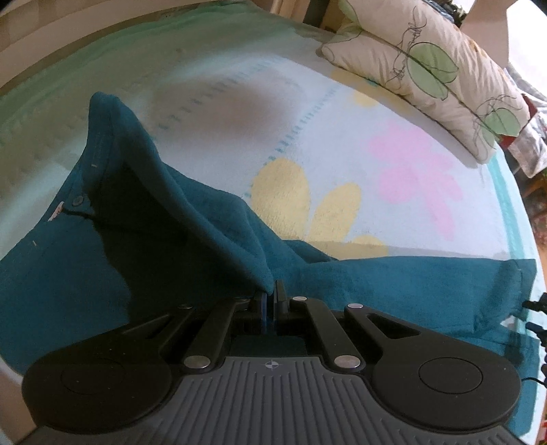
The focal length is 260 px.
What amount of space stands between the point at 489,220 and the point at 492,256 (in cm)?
10.2

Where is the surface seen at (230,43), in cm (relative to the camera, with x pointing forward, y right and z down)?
(49.6, -9.3, -43.2)

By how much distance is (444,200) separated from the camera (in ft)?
1.200

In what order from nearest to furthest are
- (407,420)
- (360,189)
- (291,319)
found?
(407,420) → (291,319) → (360,189)

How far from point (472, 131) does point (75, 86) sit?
0.885 metres

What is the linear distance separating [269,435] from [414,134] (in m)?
0.571

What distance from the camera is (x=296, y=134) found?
34.6 centimetres

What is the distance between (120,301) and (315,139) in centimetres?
31.3

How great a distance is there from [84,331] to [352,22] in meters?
0.783

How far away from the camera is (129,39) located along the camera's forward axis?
0.428 metres

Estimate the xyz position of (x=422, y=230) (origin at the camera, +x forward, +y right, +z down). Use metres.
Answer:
(0.311, 0.207, 0.005)

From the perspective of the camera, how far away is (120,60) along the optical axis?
373mm

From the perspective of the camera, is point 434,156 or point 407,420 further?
point 434,156

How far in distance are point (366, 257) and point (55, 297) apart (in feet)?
0.989

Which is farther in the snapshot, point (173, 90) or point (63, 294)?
point (173, 90)

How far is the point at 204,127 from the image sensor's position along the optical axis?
311mm

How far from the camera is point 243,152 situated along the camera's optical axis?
0.988 feet

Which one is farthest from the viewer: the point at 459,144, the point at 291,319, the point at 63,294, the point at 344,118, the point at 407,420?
the point at 459,144

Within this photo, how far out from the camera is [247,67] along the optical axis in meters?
0.436

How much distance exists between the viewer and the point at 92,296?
16.0 centimetres

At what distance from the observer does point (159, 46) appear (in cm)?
42.8

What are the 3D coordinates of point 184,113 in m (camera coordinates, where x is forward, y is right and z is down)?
(0.318, -0.118, -0.155)
